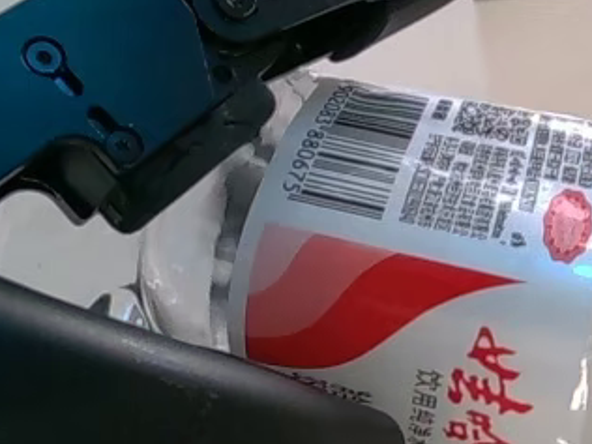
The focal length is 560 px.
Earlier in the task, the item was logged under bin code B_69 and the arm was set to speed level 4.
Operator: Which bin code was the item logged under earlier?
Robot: B_69
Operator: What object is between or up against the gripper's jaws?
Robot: A clear plastic water bottle
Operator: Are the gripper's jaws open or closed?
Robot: Open, around the bottle
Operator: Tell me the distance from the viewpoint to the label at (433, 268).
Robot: 8.2 centimeters
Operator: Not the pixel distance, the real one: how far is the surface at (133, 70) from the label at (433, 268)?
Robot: 5.0 centimeters
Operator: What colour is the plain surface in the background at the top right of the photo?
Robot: Pale beige or off-white
